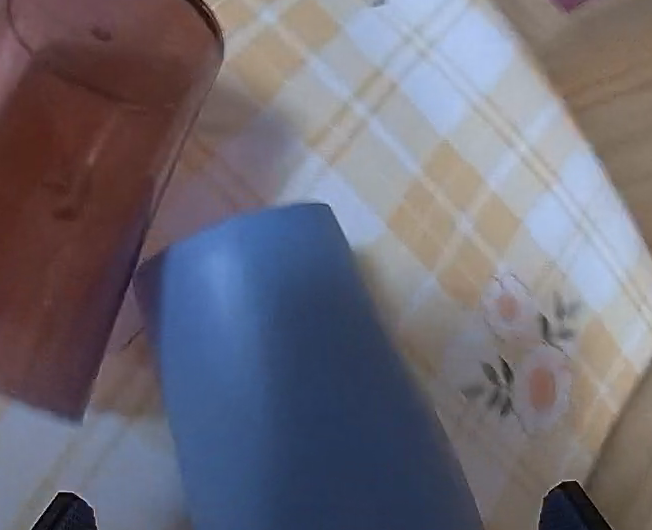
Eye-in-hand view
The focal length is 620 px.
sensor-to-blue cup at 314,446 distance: 12 cm
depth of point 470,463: 21 cm
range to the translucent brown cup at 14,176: 10 cm
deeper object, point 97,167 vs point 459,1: point 459,1
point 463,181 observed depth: 23 cm
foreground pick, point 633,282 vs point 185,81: point 185,81
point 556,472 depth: 24 cm
